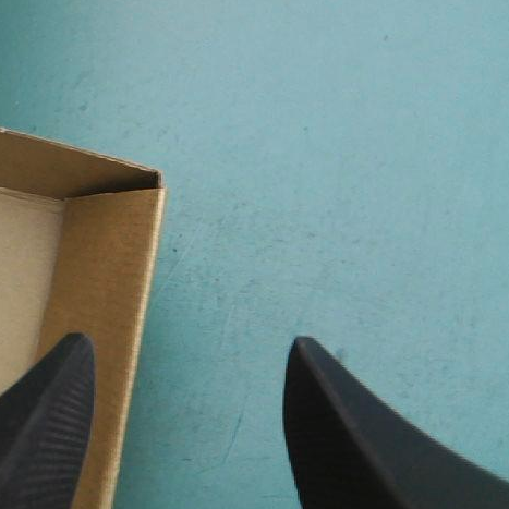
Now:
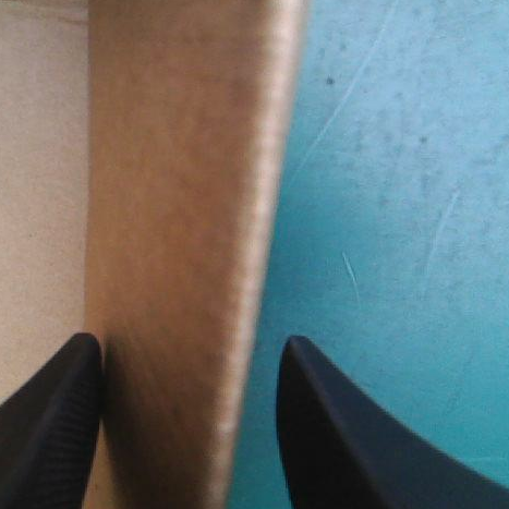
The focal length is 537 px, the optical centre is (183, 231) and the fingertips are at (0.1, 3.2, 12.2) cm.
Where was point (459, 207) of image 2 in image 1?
[234, 313]
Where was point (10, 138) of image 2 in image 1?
[9, 266]
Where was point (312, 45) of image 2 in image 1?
[166, 234]
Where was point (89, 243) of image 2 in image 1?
[45, 325]
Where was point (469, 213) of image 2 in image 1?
[239, 315]
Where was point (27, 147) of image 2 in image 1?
[18, 271]
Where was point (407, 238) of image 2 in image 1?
[212, 328]
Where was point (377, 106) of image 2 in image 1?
[196, 263]
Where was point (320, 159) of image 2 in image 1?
[171, 286]
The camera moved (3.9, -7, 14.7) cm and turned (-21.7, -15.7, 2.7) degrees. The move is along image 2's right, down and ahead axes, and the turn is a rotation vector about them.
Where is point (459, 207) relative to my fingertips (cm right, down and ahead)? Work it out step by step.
In image 1: (234, 313)
Lens distortion: small
Without the rotation = (234, 313) rotated by (21.7, 15.7, -2.7) degrees = (394, 98)
Disparity in y = 98 − 207 = -109 px
Pixels from centre = 98 − 231 = -133 px
Depth = (focal length × move down − pixels from centre × move ahead) ÷ disparity = (537 × (-7) − (-133) × 14.7) ÷ (-109) = (-3759 − (-1955.1)) ÷ (-109) = -1803.9 ÷ (-109) = 16.5 cm
Right of the camera = (x − centre x) × depth ÷ focal length = (459 − 183) × 16.5 ÷ 537 = 8.5 cm
Down from the camera = (y − centre y) × depth ÷ focal length = (207 − 231) × 16.5 ÷ 537 = -0.7 cm
From the fingertips = (right, down, depth) − fingertips = (8.5, -0.7, 16.5) − (0.1, 3.2, 12.2) = (8.4, -3.9, 4.3) cm
Between the fingers? no
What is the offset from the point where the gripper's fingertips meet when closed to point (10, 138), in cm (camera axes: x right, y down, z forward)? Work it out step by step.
In image 1: (9, 266)
Lens distortion: small
Without the rotation = (9, 266) rotated by (21.7, 15.7, -2.7) degrees = (156, 64)
Disparity in x = 156 − 10 = 146 px
Pixels from centre = 156 − 183 = -27 px
Depth = (focal length × move right − pixels from centre × move ahead) ÷ disparity = (537 × 3.9 − (-27) × 14.7) ÷ 146 = (2094.3 − (-396.9)) ÷ 146 = 2491.2 ÷ 146 = 17.1 cm
Right of the camera = (x − centre x) × depth ÷ focal length = (10 − 183) × 17.1 ÷ 537 = -5.5 cm
Down from the camera = (y − centre y) × depth ÷ focal length = (138 − 231) × 17.1 ÷ 537 = -3.0 cm
From the fingertips = (right, down, depth) − fingertips = (-5.5, -3.0, 17.1) − (0.1, 3.2, 12.2) = (-5.6, -6.2, 4.9) cm
Between the fingers? no
